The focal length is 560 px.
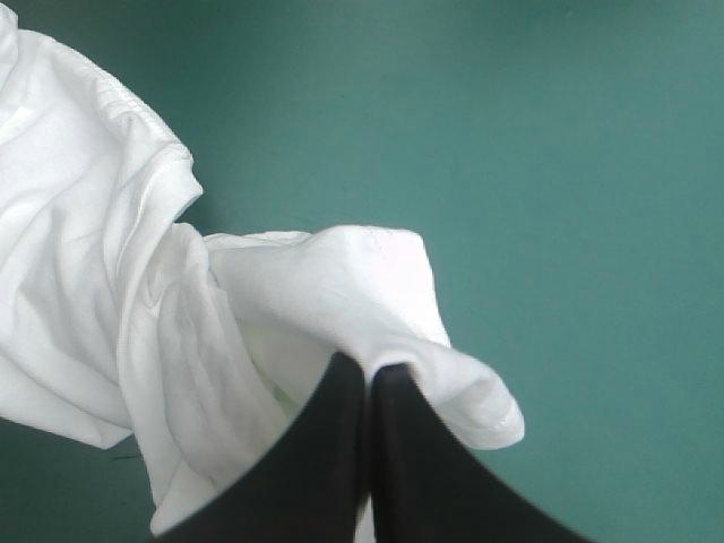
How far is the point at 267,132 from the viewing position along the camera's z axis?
0.352 m

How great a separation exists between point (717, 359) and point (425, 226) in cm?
21.6

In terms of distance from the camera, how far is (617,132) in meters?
0.387

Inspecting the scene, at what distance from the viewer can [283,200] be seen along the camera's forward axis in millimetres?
348

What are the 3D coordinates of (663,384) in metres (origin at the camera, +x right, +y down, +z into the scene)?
(0.199, 0.091, 0.370)

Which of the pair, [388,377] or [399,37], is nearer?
[388,377]

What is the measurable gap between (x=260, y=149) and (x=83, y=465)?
0.207m

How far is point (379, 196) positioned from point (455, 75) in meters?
0.099

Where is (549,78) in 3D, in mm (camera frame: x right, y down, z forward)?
(129, -114, 386)

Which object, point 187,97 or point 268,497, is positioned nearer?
point 268,497

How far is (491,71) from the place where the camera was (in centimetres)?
38.0

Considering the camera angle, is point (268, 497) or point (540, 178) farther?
point (540, 178)

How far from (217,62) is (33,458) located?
0.828 ft

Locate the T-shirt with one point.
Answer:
(338, 283)

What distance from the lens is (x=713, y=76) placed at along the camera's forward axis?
403mm

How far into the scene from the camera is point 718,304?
382 mm

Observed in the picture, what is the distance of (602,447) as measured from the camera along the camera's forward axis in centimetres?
35.9

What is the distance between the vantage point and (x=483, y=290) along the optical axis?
361mm
